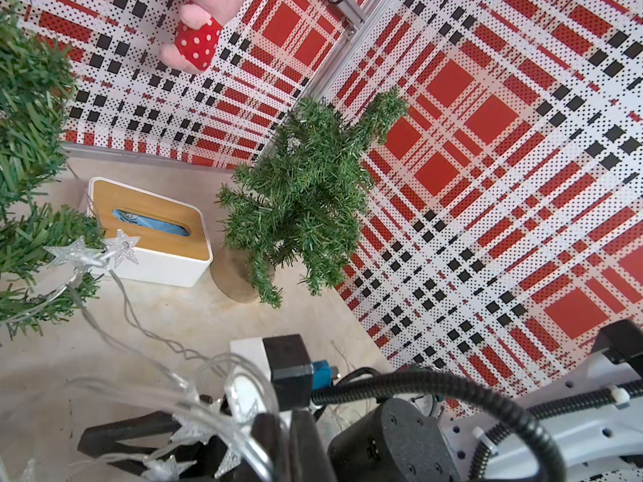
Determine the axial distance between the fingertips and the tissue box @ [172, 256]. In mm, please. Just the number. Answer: 360
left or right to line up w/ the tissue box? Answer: left
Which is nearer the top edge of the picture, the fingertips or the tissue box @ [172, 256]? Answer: the tissue box @ [172, 256]
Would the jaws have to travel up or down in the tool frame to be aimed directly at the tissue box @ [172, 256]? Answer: down
